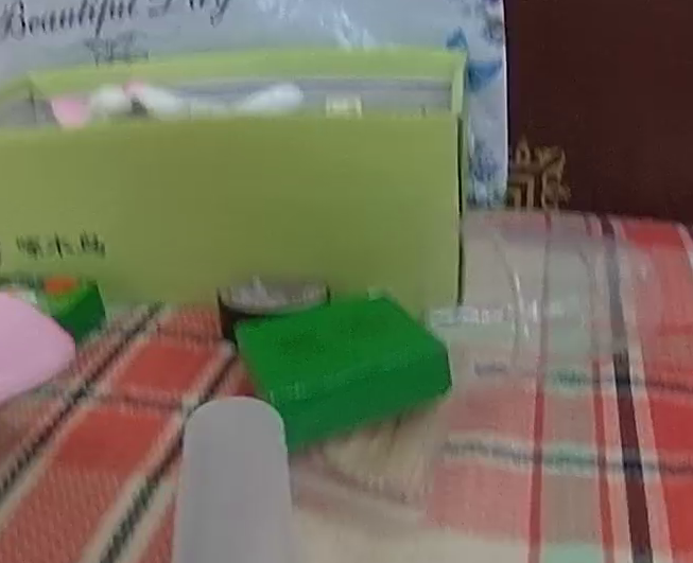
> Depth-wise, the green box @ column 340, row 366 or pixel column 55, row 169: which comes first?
The green box @ column 340, row 366 is nearer.
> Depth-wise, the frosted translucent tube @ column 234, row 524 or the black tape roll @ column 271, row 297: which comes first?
The frosted translucent tube is nearer.
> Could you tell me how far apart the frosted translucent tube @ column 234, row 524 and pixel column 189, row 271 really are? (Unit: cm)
Approximately 21.0 cm.
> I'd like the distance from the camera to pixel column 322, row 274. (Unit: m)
It's 0.333 m away.
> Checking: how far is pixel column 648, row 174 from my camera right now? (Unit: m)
Close to 0.446 m.
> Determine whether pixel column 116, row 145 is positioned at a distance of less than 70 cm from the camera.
Yes.
